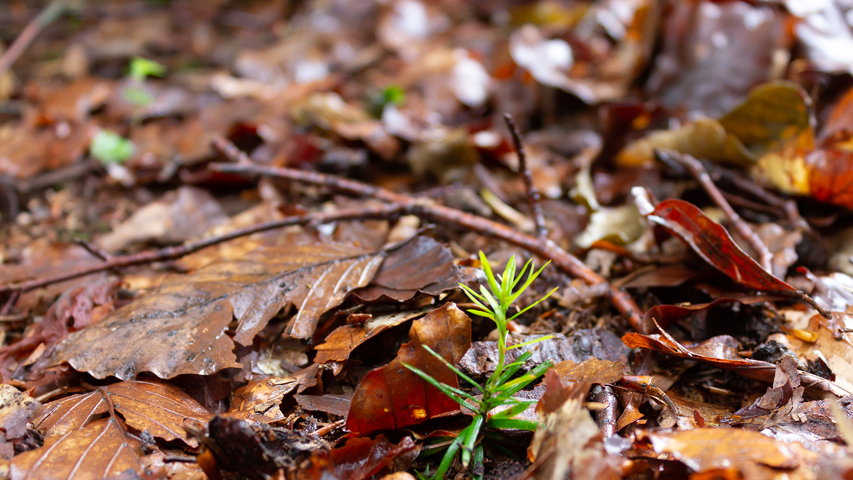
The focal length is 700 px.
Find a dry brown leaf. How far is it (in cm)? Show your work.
Pixel: (211, 307)
Edge pixels: (52, 360), (412, 239)
Size in pixels = sqrt((412 - 52)**2 + (360 - 239)**2) = 380 px
Real size ~ 11.1 cm
Distance from the camera = focal length * real size / size in pixels = 700 * 11.1 / 380 = 20.4 cm
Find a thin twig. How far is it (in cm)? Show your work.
Pixel: (458, 222)
Edge pixels: (216, 143), (640, 310)
Size in pixels = sqrt((640 - 216)**2 + (310 - 143)**2) = 456 px
Real size ~ 14.9 cm
Distance from the camera = focal length * real size / size in pixels = 700 * 14.9 / 456 = 22.9 cm
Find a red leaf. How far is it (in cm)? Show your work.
Pixel: (715, 246)
Edge pixels: (656, 205), (796, 293)
Size in pixels = sqrt((796 - 656)**2 + (293 - 205)**2) = 165 px
Real size ~ 4.7 cm
Distance from the camera = focal length * real size / size in pixels = 700 * 4.7 / 165 = 19.9 cm
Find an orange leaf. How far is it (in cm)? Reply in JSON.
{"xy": [844, 178], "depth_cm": 22.8}
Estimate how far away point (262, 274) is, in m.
0.216
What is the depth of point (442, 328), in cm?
17.6
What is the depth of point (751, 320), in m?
0.203
